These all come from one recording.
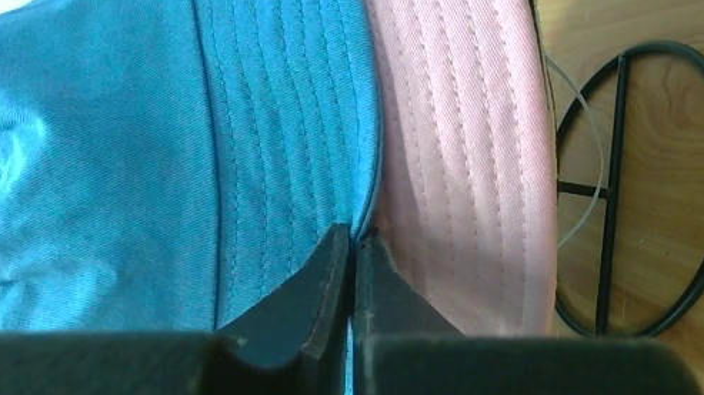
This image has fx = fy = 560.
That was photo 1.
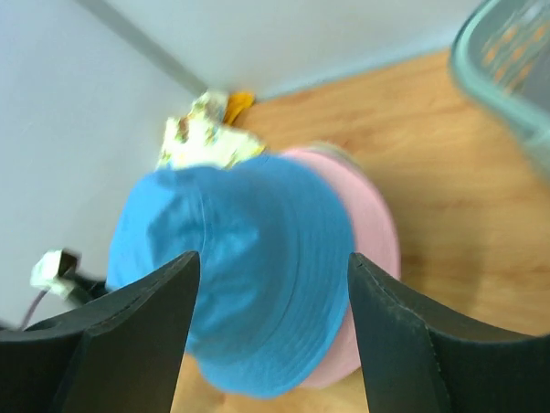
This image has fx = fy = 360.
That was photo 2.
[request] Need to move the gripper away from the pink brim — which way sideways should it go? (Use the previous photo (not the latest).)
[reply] left
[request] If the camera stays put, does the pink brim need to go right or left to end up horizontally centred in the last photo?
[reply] left
